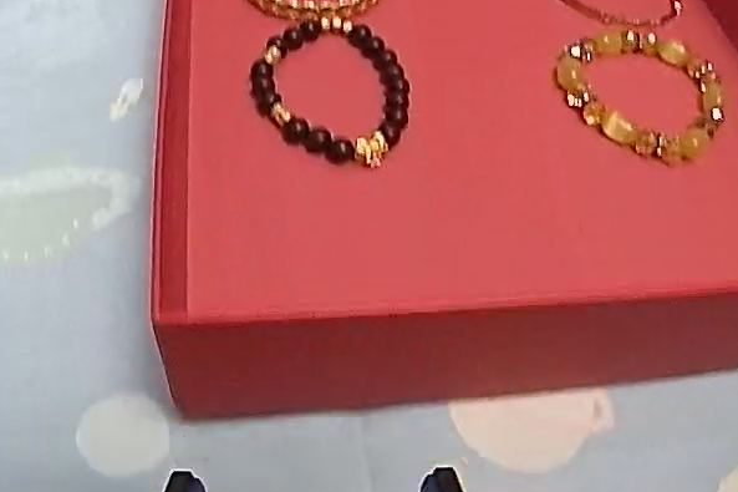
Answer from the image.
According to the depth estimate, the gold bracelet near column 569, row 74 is 26.5 cm from the camera.
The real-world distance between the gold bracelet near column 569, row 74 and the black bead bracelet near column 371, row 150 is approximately 8.8 cm.
